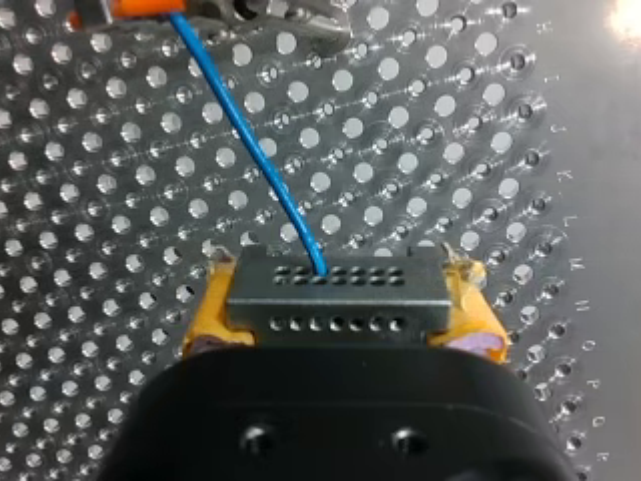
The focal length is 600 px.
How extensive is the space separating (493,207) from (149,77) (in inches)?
6.62

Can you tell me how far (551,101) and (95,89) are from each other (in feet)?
0.678

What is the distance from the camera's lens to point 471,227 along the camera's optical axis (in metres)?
0.283

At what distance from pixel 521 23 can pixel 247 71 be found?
0.402 ft

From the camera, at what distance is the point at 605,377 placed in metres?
0.303

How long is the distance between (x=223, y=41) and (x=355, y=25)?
2.30 inches

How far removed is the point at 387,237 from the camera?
0.284 m

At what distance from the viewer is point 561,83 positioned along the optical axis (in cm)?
26.8

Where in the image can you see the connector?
(335,295)

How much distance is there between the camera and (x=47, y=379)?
0.331m

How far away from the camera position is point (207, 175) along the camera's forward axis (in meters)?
0.285

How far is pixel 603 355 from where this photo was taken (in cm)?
30.0

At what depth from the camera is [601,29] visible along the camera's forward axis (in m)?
0.260

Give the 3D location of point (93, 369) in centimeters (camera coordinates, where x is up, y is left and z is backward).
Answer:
(-6.9, 12.1, -32.4)

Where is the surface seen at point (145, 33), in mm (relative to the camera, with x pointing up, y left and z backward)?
(93, 78, -277)
